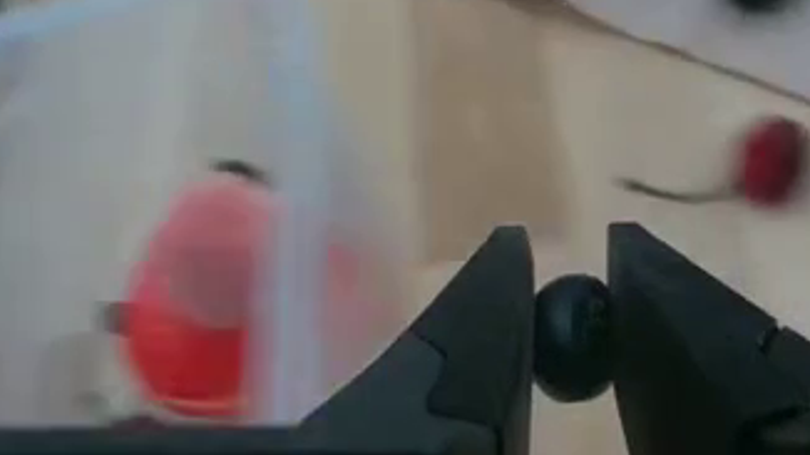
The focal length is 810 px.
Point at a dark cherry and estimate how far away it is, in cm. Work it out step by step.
Location: (567, 334)
Edges: (573, 274), (573, 401)
Apparent span = 401 - 274 = 127 px
Real span ≈ 1.5 cm
Depth = focal length * real span / apparent span = 810 * 1.5 / 127 = 9.6 cm
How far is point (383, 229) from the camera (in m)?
0.248
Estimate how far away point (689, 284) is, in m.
0.085
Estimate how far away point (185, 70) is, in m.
0.304
